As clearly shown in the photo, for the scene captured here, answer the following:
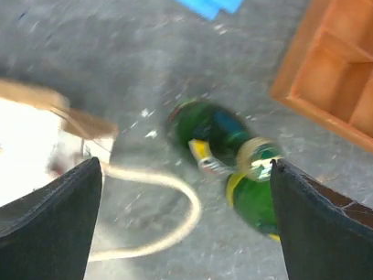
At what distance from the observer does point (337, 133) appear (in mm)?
459

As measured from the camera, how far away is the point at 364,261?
7.2 centimetres

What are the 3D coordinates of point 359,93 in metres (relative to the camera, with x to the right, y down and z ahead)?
(0.204, -0.056, 0.418)

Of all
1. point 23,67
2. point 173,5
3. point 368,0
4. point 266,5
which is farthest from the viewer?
point 368,0

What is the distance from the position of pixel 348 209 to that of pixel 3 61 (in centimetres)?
35.7

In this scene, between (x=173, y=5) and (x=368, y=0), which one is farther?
(x=368, y=0)

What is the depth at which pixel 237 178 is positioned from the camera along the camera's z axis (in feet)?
1.31

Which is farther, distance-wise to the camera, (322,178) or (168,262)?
(322,178)

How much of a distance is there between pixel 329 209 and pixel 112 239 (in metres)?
0.35

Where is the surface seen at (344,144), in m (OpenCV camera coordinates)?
(0.211, 0.006, 0.472)

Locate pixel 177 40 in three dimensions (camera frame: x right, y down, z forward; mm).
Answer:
(-10, -110, 394)

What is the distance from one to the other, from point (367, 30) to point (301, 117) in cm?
14.1

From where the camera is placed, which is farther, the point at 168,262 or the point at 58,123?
the point at 168,262

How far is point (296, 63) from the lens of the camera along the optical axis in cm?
39.8

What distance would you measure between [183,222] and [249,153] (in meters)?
0.21

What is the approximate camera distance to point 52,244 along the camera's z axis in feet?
0.32

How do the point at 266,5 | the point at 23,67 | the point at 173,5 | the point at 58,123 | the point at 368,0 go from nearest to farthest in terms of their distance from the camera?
1. the point at 58,123
2. the point at 23,67
3. the point at 173,5
4. the point at 266,5
5. the point at 368,0

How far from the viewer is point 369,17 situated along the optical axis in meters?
0.45

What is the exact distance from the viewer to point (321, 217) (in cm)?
9.4

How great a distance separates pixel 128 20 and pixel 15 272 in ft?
1.11

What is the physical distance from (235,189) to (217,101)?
0.338ft

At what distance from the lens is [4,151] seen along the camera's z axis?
218mm

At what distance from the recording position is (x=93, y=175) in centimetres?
13.8
